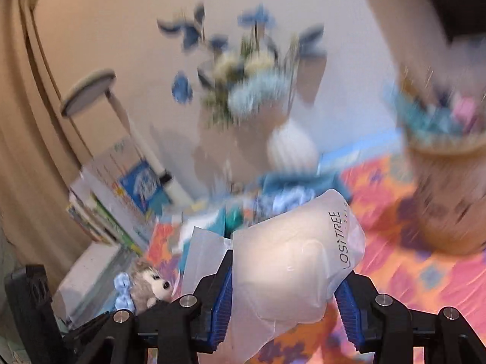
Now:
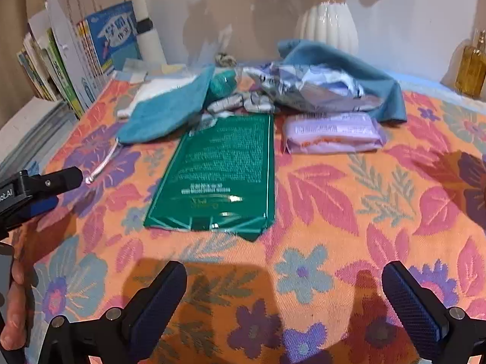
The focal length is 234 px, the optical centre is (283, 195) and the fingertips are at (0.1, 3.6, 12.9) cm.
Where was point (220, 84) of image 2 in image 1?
[232, 220]
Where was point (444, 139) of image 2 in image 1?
[389, 192]
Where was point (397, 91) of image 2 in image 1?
[338, 180]
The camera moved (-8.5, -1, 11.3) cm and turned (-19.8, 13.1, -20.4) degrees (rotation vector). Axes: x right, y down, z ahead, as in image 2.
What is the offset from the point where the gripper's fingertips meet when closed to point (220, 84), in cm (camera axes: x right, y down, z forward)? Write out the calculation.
Match in image 1: (232, 220)
Lens distortion: too large to triangulate
Depth by eye ≈ 22.5 cm
Right of the camera ≈ -6.8 cm
Down from the camera ≈ -12.0 cm
From the fingertips = (right, down, depth) - fingertips = (-6.8, -12.0, 22.5) - (0.1, 3.6, 12.9) = (-6.9, -15.6, 9.6) cm
Would the fingertips close on that exact spot? no
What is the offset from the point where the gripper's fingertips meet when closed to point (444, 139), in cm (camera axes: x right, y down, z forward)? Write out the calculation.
Match in image 1: (389, 192)
Lens distortion: too large to triangulate
Depth by eye ≈ 19.9 cm
Right of the camera ≈ 17.0 cm
Down from the camera ≈ -6.0 cm
From the fingertips = (right, down, depth) - fingertips = (17.0, -6.0, 19.9) - (0.1, 3.6, 12.9) = (16.9, -9.6, 7.0) cm
Would the fingertips close on that exact spot? no
